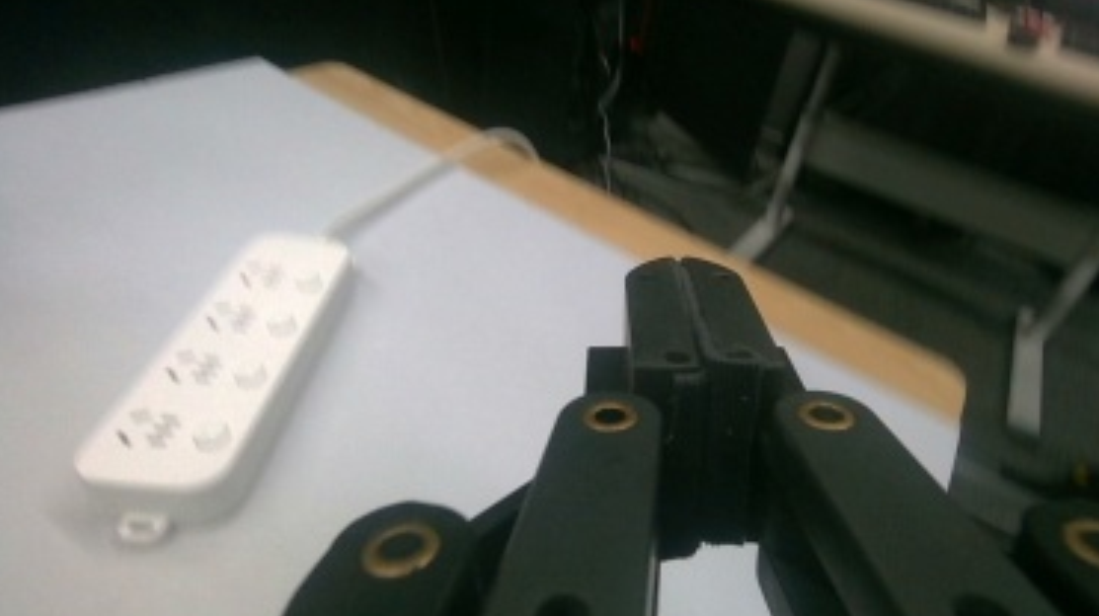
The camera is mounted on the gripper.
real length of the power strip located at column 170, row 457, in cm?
20.3
